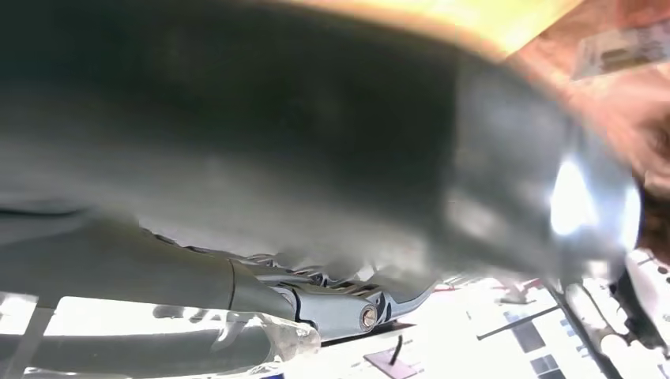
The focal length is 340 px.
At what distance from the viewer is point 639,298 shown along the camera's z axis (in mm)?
1356

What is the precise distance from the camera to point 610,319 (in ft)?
4.702

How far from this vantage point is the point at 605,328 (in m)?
1.432

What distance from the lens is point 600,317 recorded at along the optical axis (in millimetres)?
1452

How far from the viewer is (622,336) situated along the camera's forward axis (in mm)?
1399
